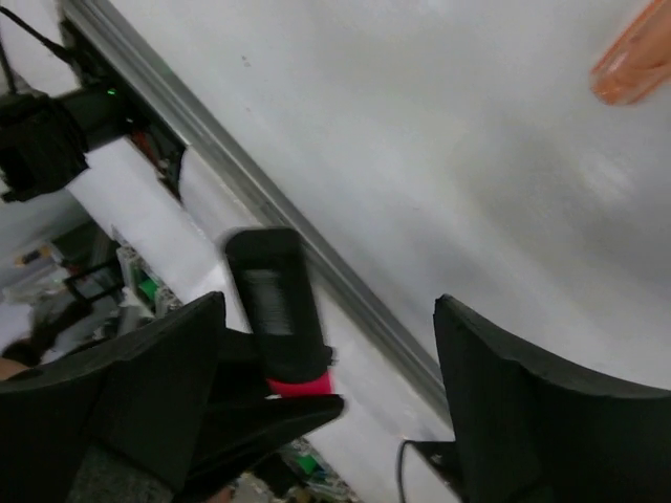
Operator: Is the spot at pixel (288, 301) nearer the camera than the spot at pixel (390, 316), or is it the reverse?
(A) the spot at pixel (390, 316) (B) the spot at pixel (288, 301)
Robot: B
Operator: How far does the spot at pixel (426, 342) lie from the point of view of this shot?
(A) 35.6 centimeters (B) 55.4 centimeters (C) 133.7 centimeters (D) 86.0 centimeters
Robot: A
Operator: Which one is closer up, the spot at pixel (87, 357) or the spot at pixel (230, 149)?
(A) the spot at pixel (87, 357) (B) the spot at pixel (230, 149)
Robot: A
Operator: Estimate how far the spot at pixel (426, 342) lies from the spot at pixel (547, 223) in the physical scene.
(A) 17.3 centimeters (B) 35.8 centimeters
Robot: A
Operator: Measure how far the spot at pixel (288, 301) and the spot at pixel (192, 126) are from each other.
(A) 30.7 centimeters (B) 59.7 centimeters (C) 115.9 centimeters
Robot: A
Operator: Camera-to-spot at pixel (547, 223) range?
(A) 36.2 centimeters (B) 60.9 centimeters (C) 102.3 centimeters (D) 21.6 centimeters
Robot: D
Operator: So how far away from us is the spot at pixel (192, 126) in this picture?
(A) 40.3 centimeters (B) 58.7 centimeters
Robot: A
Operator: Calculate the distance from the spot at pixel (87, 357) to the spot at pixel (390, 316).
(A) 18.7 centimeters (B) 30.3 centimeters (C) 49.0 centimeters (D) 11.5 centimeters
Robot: B
